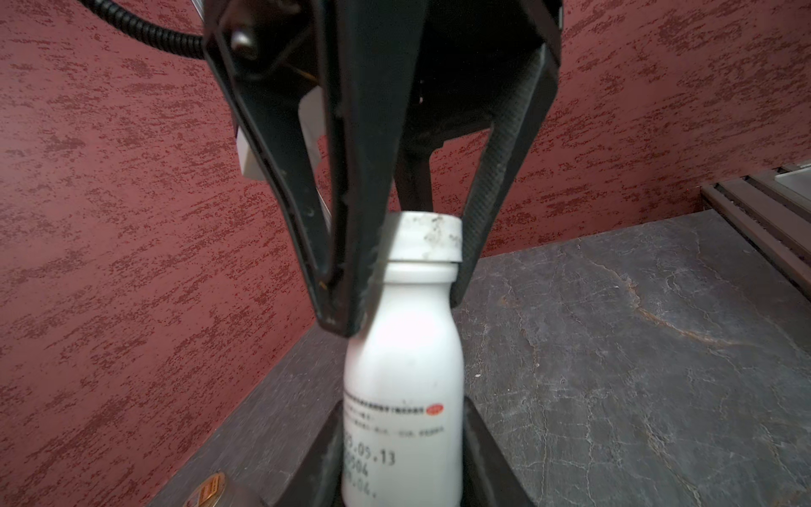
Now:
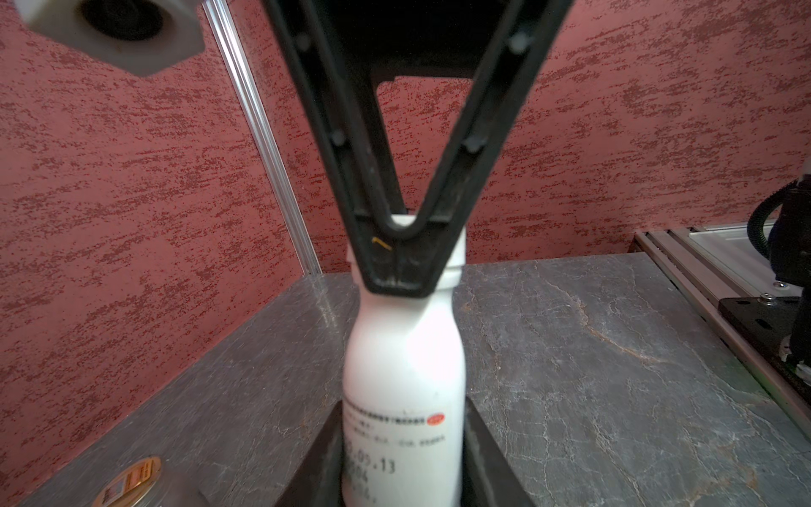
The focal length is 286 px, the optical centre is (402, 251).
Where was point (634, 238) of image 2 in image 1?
[700, 194]
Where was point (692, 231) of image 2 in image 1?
[780, 172]
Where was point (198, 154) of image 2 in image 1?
[240, 194]
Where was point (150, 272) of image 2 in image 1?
[216, 305]
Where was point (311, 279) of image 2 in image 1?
hidden
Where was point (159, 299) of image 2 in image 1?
[227, 327]
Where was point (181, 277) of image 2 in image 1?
[242, 305]
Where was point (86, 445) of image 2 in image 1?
[189, 455]
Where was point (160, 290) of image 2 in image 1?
[226, 319]
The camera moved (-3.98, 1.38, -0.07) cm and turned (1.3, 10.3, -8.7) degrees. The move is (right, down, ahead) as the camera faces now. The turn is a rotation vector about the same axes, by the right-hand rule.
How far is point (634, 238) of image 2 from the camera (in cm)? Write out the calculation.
In image 1: (700, 194)
Lens distortion: small
Without the rotation = (700, 194) rotated by (-1.3, -10.3, 8.7) degrees = (612, 244)
Disparity in x = 612 − 634 = -22 px
Pixels from centre = 612 − 402 = 210 px
Depth = (focal length × move right − pixels from centre × move ahead) / disparity = (286 × (-3.98) − 210 × (-0.07)) / (-22) = (-1138.28 − (-14.7)) / (-22) = -1123.58 / (-22) = 51.1 cm
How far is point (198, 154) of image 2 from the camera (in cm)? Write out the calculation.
In image 1: (240, 194)
Lens distortion: small
Without the rotation = (240, 194) rotated by (-1.3, -10.3, 8.7) degrees = (177, 163)
Disparity in x = 177 − 198 = -21 px
Pixels from centre = 177 − 402 = -225 px
Depth = (focal length × move right − pixels from centre × move ahead) / disparity = (286 × (-3.98) − (-225) × (-0.07)) / (-21) = (-1138.28 − 15.75) / (-21) = -1154.03 / (-21) = 55.0 cm
